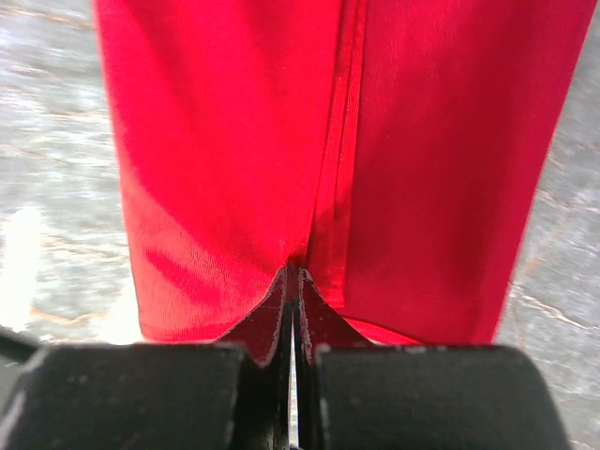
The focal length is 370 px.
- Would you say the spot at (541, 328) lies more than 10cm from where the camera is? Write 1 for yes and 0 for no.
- 1
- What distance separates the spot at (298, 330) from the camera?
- 9.2cm
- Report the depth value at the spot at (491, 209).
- 13.3cm
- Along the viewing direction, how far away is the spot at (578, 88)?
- 12.1cm
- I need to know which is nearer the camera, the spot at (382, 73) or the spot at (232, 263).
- the spot at (382, 73)
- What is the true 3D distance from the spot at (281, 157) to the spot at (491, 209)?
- 7.9cm
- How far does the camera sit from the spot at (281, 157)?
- 13.7cm
